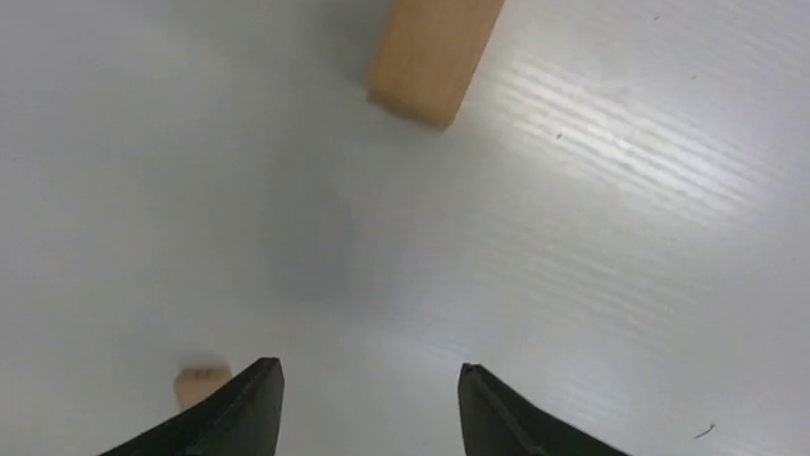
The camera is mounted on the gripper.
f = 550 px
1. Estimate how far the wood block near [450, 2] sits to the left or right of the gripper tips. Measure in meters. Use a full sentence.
To line the gripper up with the wood block near [450, 2], it needs to move 0.02 meters to the right.
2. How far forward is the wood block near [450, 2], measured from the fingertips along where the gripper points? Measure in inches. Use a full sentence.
Only counting the approach direction, the wood block near [450, 2] is forward of the fingertip plane by 3 inches.
